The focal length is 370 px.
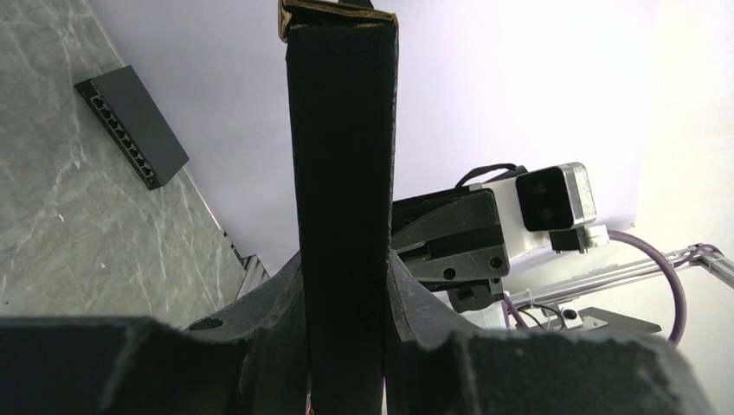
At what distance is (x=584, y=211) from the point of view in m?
0.24

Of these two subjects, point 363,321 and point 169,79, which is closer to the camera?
point 363,321

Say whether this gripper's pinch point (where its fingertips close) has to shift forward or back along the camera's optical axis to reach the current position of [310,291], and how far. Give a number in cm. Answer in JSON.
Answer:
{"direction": "back", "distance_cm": 4.3}

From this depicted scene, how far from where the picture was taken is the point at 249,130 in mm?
676

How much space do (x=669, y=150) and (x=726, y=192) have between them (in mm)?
194

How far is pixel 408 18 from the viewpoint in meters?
0.60

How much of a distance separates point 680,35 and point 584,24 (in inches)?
7.21

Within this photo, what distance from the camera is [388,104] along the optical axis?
3.41 inches

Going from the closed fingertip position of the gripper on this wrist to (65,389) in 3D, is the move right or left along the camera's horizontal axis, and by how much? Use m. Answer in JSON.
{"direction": "left", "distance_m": 0.019}

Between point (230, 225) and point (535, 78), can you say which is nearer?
point (535, 78)

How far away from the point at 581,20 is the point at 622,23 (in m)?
0.08

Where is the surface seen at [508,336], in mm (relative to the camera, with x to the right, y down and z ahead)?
(13, 11, 34)

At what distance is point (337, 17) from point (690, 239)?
1080mm

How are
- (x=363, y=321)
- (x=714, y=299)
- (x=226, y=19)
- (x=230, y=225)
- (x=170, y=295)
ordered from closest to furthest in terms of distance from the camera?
(x=363, y=321), (x=170, y=295), (x=226, y=19), (x=230, y=225), (x=714, y=299)

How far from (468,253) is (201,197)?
58.2 centimetres

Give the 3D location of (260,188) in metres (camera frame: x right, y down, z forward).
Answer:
(-0.204, -0.042, 0.727)

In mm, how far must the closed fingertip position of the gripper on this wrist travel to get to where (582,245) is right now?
174

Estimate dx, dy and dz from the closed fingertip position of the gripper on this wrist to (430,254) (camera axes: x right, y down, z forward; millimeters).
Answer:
(48, 12, 93)

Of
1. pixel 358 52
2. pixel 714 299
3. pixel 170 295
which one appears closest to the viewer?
pixel 358 52

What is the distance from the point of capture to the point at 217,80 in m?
0.64

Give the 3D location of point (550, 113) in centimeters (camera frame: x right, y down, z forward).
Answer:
(34.3, -17.9, 69.2)

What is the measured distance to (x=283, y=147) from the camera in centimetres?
69.2

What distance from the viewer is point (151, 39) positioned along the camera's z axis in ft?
1.97

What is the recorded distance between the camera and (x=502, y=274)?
24.9 centimetres

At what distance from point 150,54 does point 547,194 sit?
25.51 inches

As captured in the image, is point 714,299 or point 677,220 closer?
point 677,220

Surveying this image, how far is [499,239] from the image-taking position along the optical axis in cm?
24.8
